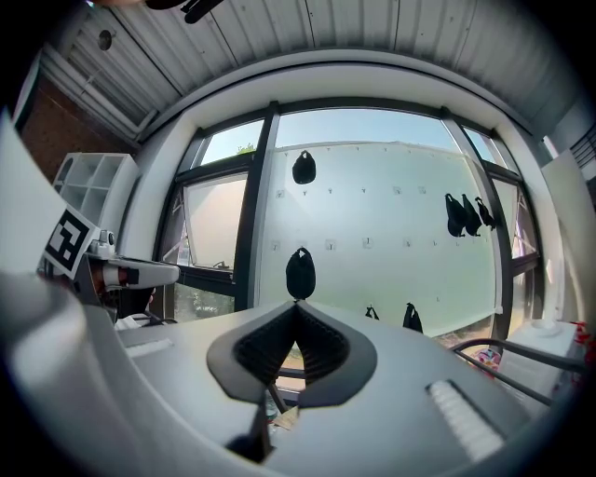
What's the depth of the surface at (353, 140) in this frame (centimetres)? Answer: 84.6 centimetres.
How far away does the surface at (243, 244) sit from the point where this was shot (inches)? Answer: 27.4 inches.
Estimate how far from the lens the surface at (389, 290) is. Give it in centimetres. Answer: 59.4 centimetres.
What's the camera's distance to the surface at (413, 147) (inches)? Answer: 29.2 inches.
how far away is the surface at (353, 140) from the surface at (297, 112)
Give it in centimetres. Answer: 62.0 centimetres.
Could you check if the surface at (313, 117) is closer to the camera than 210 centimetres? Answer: Yes.
